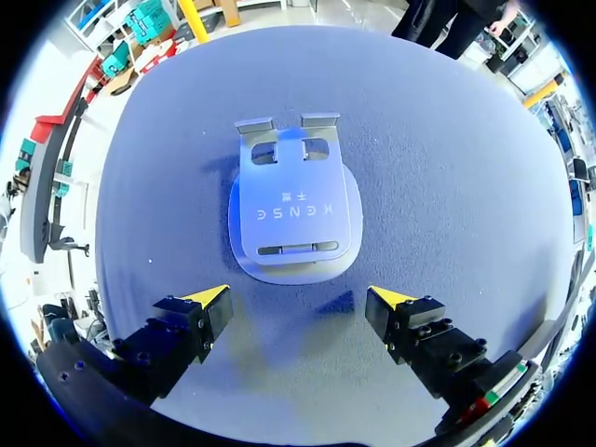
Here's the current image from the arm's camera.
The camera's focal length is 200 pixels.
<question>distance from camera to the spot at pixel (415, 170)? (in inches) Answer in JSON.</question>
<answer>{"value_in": 4.9}</answer>
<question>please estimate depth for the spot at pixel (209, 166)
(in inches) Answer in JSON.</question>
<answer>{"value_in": 4.9}</answer>
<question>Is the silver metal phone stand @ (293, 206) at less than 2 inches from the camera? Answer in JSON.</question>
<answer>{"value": false}</answer>
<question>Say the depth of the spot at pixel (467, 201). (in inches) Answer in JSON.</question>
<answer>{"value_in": 4.7}</answer>
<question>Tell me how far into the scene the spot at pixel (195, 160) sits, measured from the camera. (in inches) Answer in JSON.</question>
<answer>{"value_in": 5.0}</answer>
